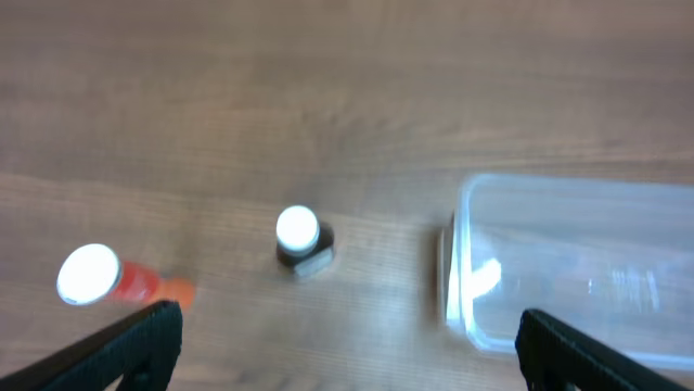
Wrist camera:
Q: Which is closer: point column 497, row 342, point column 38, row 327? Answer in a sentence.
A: Looking at point column 497, row 342 and point column 38, row 327, the camera sits closer to point column 497, row 342.
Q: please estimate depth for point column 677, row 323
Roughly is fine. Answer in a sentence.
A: From the lens, point column 677, row 323 is about 33 centimetres away.
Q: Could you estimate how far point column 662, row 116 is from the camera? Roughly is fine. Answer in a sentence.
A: From the viewpoint of this photo, point column 662, row 116 is 42 centimetres away.
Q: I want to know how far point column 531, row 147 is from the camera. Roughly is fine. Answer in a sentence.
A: Measured from the camera, point column 531, row 147 is 40 centimetres away.
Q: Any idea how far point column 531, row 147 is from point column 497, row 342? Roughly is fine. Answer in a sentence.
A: From point column 531, row 147 to point column 497, row 342 it is 25 centimetres.
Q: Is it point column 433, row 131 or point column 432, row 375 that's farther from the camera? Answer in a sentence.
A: As for point column 433, row 131 and point column 432, row 375, the farther away is point column 433, row 131.
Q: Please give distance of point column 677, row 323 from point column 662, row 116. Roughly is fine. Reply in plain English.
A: Straight-line distance, point column 677, row 323 to point column 662, row 116: 24 centimetres.
